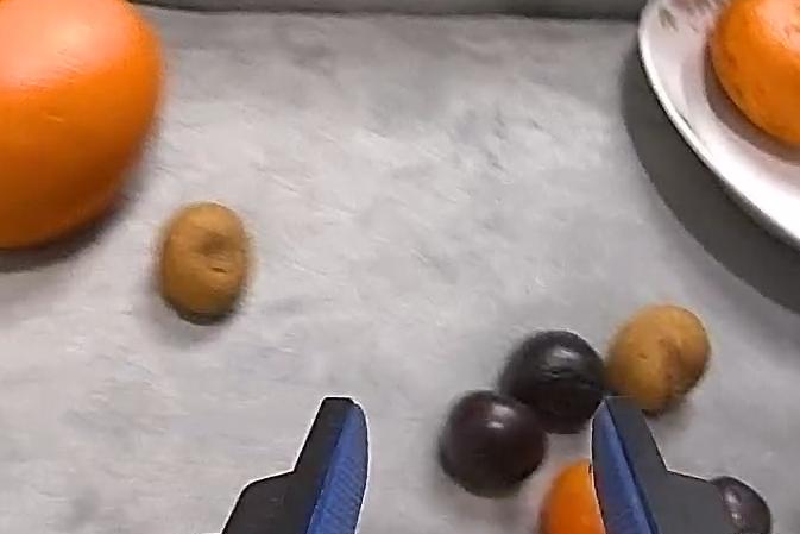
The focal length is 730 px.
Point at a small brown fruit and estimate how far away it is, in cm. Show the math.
Position in the image: (207, 246)
Opposite edges: (204, 202), (204, 319)
Size in the image = 319 - 202 = 117 px
Actual size ≈ 2.8 cm
Distance from the camera = focal length * actual size / size in the image = 730 * 2.8 / 117 = 17.5 cm
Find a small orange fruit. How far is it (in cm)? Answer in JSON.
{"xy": [29, 118], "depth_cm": 14.2}
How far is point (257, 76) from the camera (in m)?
0.232
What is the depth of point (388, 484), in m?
0.162
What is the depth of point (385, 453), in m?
0.167
